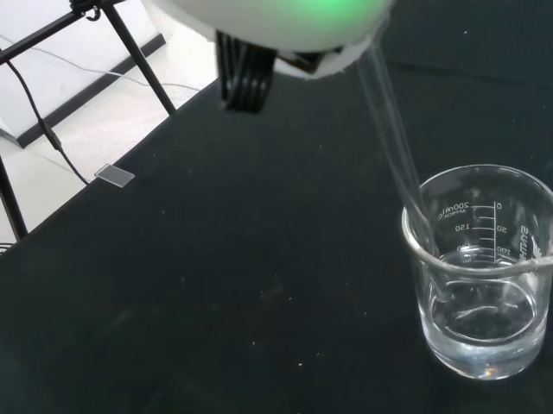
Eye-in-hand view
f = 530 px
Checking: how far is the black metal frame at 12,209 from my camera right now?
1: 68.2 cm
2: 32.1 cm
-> 1
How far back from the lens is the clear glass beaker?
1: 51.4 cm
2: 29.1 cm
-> 2
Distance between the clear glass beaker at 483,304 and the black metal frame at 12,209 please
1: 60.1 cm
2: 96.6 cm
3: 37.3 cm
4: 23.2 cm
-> 1
